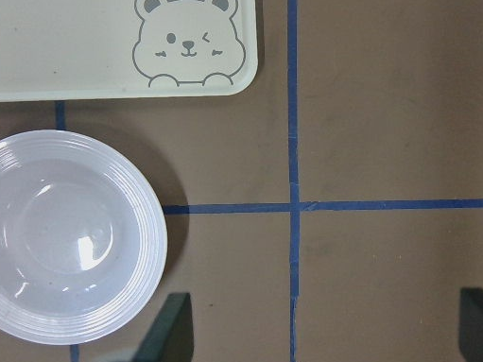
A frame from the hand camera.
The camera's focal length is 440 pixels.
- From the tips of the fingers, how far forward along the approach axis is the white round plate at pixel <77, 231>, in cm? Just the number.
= 30.1
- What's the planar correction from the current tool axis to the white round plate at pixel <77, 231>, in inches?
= 9.4 to the left / 2.8 down
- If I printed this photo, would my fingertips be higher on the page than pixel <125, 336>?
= yes
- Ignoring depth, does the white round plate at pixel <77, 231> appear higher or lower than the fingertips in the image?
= higher
